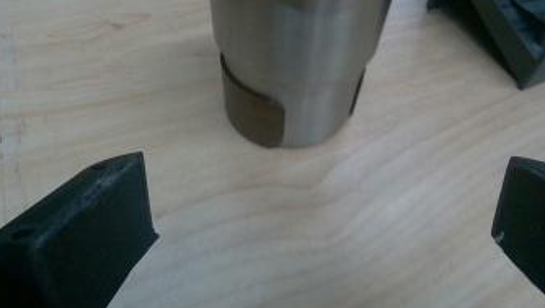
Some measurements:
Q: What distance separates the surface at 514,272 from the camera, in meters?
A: About 0.140 meters.
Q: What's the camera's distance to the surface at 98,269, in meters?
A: Roughly 0.068 meters.
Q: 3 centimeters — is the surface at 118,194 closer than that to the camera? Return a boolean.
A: false
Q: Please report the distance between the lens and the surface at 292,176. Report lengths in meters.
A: It's about 0.166 meters away.
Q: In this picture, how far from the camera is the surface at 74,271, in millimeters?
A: 62 millimeters from the camera.
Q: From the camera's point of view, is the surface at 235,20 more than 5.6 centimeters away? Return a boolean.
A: true
